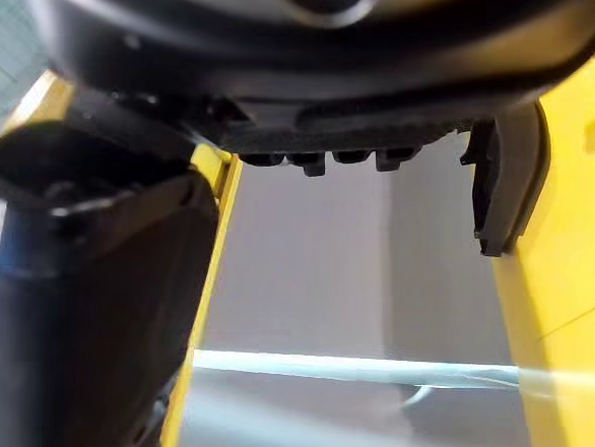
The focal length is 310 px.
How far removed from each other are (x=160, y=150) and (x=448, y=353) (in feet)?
2.997

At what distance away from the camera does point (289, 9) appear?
0.042 meters

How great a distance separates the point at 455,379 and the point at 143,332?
2.941 ft

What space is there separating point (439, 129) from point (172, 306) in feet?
0.240

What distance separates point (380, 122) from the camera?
6.0cm

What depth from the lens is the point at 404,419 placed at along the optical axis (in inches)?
29.78

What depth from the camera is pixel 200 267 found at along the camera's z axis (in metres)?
0.077

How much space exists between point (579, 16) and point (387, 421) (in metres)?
0.909

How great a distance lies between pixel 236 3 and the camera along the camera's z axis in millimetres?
42

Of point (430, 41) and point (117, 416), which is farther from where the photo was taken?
point (117, 416)

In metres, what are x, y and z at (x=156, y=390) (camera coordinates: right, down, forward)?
(-0.034, 0.040, 0.074)

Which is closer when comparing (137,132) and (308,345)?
(137,132)

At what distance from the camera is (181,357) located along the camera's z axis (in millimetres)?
80

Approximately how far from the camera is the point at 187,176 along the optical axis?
0.212ft

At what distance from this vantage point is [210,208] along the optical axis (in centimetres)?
7.6

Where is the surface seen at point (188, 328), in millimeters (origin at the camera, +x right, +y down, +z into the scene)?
(-28, 28, 80)

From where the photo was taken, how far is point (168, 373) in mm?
76

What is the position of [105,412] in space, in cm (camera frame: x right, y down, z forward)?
(-3.8, 3.8, 6.1)

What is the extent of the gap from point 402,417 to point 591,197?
2.387 feet

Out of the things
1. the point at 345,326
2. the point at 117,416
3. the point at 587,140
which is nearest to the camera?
the point at 117,416

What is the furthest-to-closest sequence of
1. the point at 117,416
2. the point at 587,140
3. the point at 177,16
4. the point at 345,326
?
the point at 345,326 > the point at 587,140 > the point at 117,416 > the point at 177,16

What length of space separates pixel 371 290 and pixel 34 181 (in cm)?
91.8

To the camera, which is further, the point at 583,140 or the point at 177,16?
the point at 583,140
